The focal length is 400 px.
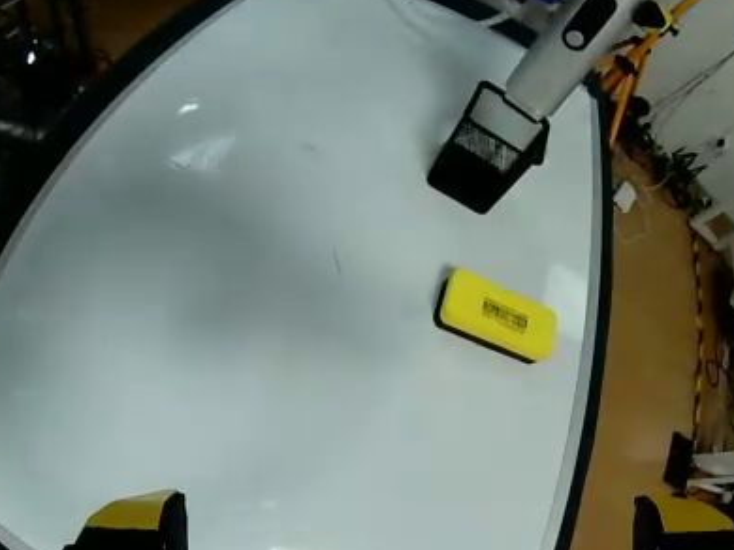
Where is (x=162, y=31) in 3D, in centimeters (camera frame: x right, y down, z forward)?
(-28.3, -33.8, 41.3)

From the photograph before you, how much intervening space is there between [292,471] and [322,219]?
0.21m

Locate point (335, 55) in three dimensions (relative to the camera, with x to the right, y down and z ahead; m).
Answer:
(-0.045, -0.278, 0.447)

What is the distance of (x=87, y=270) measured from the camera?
28.1cm

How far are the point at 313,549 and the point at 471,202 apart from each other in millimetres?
342

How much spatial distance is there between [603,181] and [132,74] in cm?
63.2

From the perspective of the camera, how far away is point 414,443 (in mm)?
288

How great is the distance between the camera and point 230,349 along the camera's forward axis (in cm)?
28.6

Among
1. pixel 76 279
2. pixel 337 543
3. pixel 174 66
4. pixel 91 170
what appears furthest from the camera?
pixel 174 66

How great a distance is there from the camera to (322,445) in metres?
0.27

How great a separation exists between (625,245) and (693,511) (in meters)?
1.94

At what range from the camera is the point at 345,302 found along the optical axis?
1.056 ft

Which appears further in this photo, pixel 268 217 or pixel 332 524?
pixel 268 217

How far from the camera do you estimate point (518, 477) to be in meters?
0.29

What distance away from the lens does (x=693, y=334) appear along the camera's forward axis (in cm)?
152.4

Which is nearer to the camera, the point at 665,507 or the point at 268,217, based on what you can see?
the point at 665,507

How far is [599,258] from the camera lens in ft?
1.37

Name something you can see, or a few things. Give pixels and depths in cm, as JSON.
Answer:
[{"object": "cup", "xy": [480, 153], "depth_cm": 33.0}, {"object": "eraser", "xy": [499, 315], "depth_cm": 32.3}, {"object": "probe", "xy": [582, 29], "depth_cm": 22.0}]
